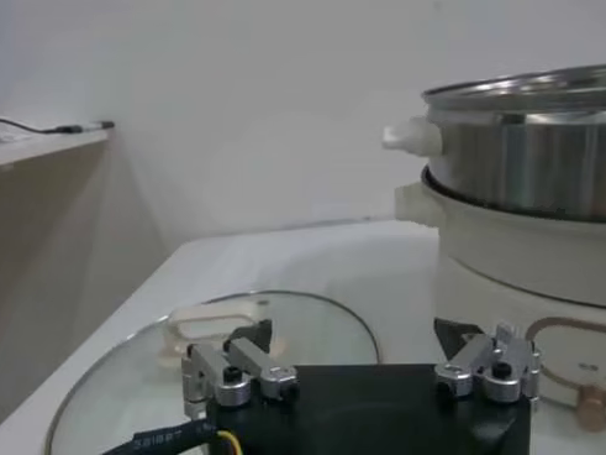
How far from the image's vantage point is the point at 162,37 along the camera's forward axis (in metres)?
0.69

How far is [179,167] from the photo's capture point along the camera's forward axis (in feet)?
2.51

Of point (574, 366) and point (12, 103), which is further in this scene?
point (12, 103)

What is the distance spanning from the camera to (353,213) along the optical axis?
0.74m

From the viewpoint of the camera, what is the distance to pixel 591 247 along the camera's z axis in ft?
0.75

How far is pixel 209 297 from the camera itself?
55.7 centimetres

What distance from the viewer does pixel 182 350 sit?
1.274 ft

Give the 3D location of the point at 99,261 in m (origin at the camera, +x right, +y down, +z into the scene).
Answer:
(-0.417, 0.070, 0.863)

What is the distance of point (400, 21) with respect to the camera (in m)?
0.62

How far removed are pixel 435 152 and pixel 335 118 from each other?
39.7 centimetres

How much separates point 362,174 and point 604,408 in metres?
0.52

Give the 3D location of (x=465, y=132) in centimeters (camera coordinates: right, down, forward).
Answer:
(11.4, -6.6, 27.8)

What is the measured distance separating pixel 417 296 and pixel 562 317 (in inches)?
8.89

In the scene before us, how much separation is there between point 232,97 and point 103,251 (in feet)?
1.38

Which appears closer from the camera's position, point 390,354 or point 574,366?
point 574,366

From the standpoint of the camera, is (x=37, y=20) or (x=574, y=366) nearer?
(x=574, y=366)

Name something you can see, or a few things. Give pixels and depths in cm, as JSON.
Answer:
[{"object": "steamer", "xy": [578, 161], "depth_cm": 22.2}]

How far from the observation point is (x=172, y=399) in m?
0.38
